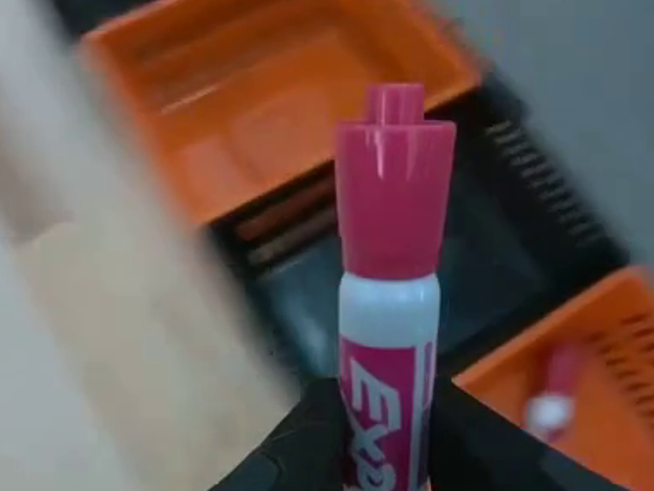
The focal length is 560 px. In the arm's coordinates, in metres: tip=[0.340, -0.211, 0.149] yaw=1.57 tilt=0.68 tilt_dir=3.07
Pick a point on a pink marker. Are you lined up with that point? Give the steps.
Pink marker: pixel (388, 333)
Where the gripper would land, going straight down: (383, 395)
Error right in the image ≈ -0.003 m
Error up in the image ≈ 0.005 m
Image right, in the arm's axes = (cos(yaw), sin(yaw)) = (cos(1.57), sin(1.57)) = (0.001, 1.000)
Image up, in the arm's axes = (-sin(yaw), cos(yaw)) = (-1.000, 0.001)
Move = error right × image right + error up × image up = -0.003 × (0.001, 1.000) + 0.005 × (-1.000, 0.001) = (-0.005, -0.003) m
New position = tip + move = (0.340, -0.211) + (-0.005, -0.003) = (0.335, -0.214) m
Distance to move = √((-0.005)² + (-0.003)²) = 0.006 m
Lined up (within 0.02 m)? 0.006 < 0.02, so yes
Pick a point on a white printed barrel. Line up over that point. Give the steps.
White printed barrel: pixel (388, 488)
Where the gripper would land, going straight down: (383, 395)
Error right in the image ≈ -0.001 m
Error up in the image ≈ -0.017 m
Image right, in the arm's axes = (cos(yaw), sin(yaw)) = (cos(1.57), sin(1.57)) = (0.001, 1.000)
Image up, in the arm's axes = (-sin(yaw), cos(yaw)) = (-1.000, 0.001)
Move = error right × image right + error up × image up = -0.001 × (0.001, 1.000) + (-0.017) × (-1.000, 0.001) = (0.017, -0.001) m
New position = tip + move = (0.340, -0.211) + (0.017, -0.001) = (0.357, -0.212) m
Distance to move = √(0.017² + (-0.001)²) = 0.017 m
Lined up already (within 0.02 m)? 0.017 < 0.02, so yes
